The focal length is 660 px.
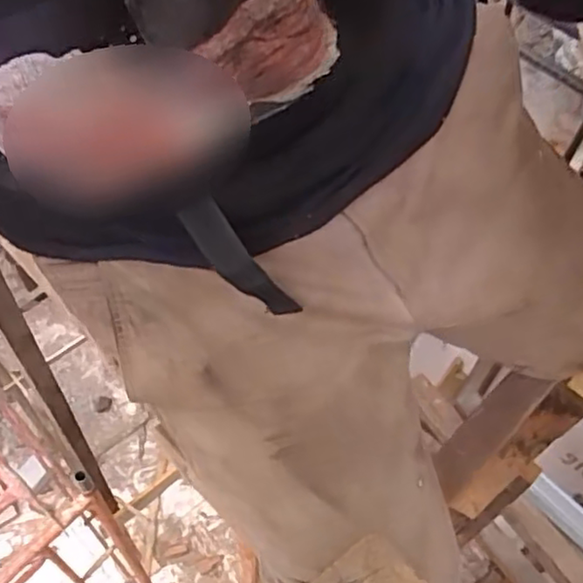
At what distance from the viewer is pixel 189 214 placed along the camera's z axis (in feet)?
1.25

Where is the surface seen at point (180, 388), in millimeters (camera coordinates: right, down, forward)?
(-75, 67, 434)

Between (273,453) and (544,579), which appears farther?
(544,579)

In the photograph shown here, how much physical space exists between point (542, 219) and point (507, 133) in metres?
0.08

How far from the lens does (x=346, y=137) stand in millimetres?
428

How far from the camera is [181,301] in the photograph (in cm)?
44.3

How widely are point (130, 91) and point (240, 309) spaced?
23.0 centimetres

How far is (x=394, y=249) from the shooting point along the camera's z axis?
0.50 meters

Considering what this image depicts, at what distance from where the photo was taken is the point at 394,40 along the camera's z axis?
436mm

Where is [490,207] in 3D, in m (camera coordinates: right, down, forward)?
(0.148, -0.058, 0.535)

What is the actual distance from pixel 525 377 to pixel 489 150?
0.26m

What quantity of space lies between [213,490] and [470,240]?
0.27 m

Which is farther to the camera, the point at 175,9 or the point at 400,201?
the point at 400,201

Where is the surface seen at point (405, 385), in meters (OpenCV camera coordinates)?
(0.088, 0.076, 0.521)

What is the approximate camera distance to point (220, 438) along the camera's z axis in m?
0.46

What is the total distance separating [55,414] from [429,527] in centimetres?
147.6

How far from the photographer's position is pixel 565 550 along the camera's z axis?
1.61 metres

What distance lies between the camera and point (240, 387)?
43.8 centimetres

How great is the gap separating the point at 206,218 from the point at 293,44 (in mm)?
151

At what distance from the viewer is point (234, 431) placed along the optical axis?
1.496 ft

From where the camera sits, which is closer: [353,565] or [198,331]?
[353,565]

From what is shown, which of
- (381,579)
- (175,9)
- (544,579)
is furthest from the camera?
(544,579)

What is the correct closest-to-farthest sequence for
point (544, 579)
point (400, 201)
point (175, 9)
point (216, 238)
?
point (175, 9), point (216, 238), point (400, 201), point (544, 579)
